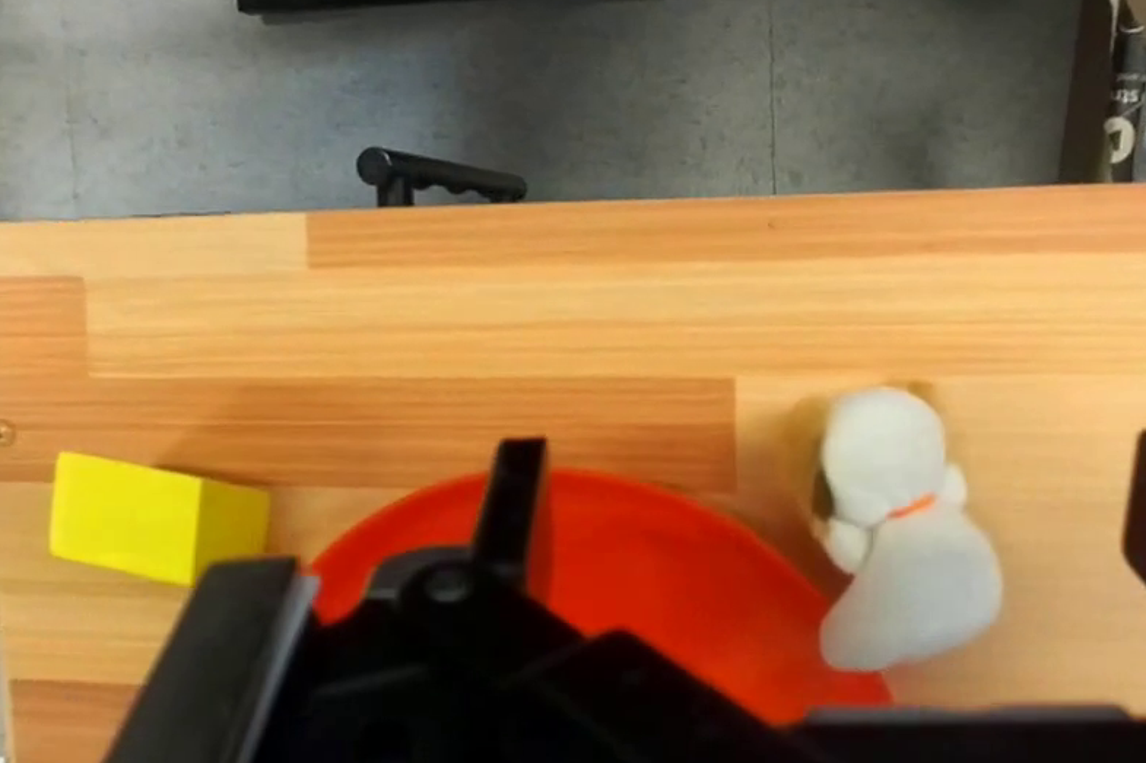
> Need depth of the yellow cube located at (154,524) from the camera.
About 10.5 inches from the camera.
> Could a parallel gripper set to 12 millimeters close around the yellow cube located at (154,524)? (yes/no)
no
